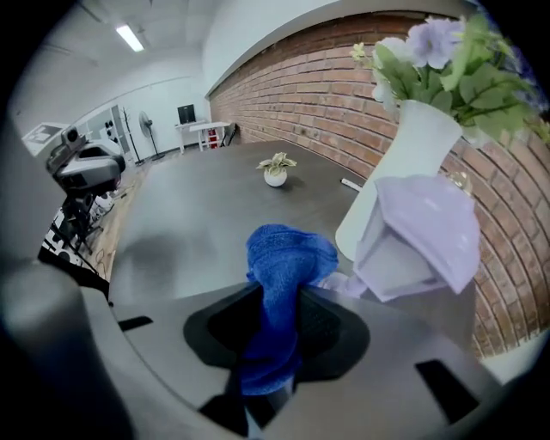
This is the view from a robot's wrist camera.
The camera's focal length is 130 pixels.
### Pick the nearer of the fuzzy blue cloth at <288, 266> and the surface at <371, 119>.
fuzzy blue cloth at <288, 266>

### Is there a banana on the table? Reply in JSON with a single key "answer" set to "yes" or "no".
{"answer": "no"}

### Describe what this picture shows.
A gripper holds a blue cloth over a gray table with a small potted plant, a white vase of flowers and a pale purple object, beside a brick wall in a bright room.

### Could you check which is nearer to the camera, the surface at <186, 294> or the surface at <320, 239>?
surface at <320, 239>

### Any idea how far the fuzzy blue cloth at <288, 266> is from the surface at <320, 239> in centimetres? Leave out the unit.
4.7

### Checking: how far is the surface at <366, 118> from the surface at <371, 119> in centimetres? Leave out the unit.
2.1

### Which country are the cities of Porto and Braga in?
Portugal

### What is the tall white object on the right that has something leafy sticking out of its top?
A vase

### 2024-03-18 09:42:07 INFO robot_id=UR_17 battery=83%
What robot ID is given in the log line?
UR_17

